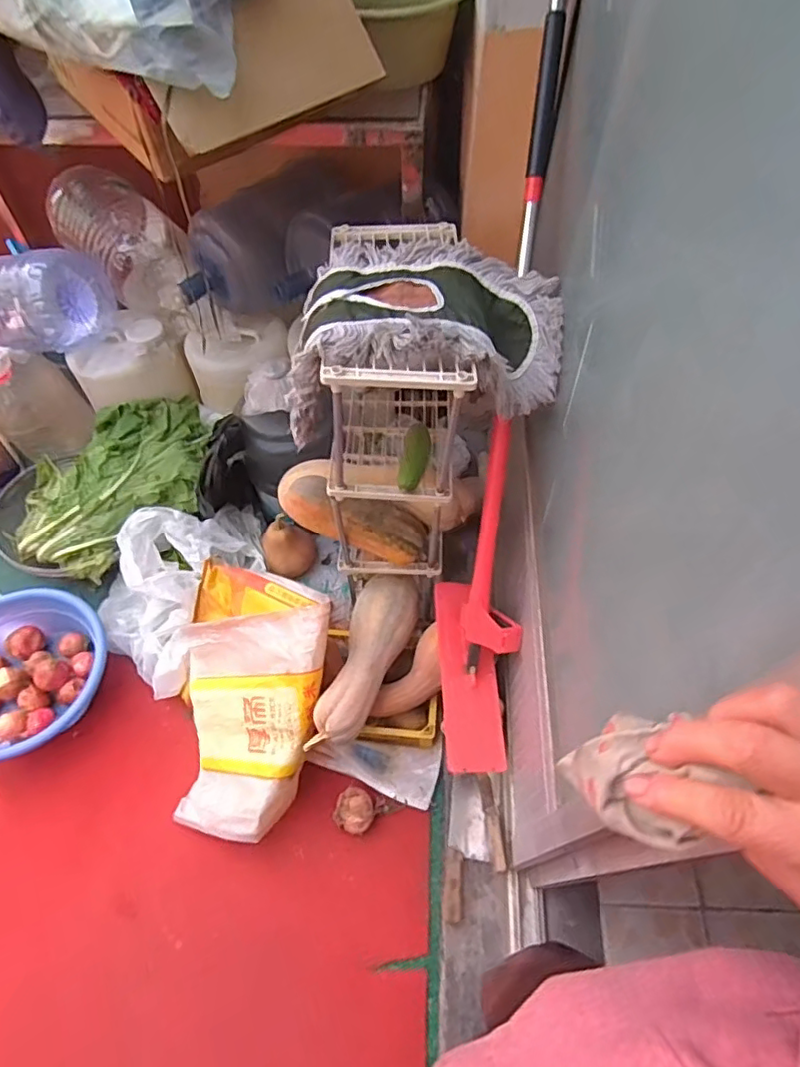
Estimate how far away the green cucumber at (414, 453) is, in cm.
106.9
